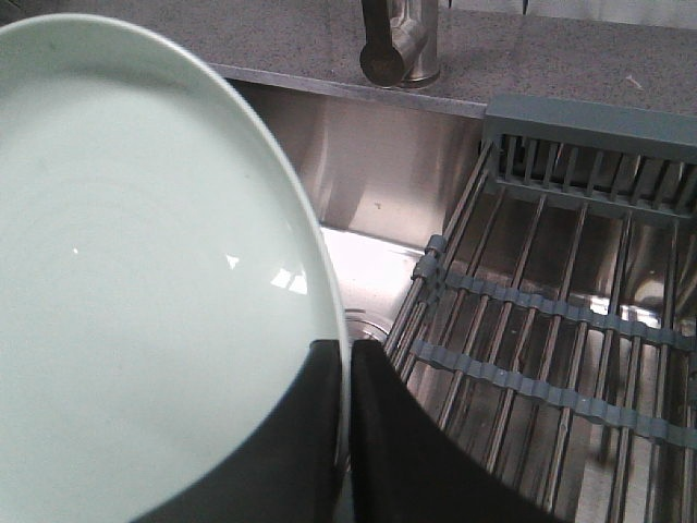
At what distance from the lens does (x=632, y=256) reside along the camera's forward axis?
46.1cm

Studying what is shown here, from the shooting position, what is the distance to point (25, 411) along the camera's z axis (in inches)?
5.82

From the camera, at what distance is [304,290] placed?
5.38 inches

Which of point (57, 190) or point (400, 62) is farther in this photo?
point (400, 62)

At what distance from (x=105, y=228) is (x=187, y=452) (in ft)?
0.217

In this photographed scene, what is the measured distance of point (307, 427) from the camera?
80 millimetres

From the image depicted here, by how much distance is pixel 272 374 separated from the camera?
0.443 feet

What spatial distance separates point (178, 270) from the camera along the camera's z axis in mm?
145

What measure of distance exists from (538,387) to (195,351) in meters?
0.284

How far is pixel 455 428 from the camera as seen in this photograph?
37.8cm

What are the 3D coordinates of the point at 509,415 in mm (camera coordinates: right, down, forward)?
(106, 112, 349)

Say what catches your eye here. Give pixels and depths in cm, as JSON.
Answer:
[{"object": "drying rack", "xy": [566, 328], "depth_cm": 40.1}]

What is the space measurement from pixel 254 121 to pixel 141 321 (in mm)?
62

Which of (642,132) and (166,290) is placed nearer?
(166,290)

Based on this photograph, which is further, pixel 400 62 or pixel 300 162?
pixel 300 162

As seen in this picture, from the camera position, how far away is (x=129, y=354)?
0.145m

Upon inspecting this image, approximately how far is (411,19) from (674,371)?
0.325 meters

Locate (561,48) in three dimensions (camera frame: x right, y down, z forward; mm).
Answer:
(190, -171, 474)
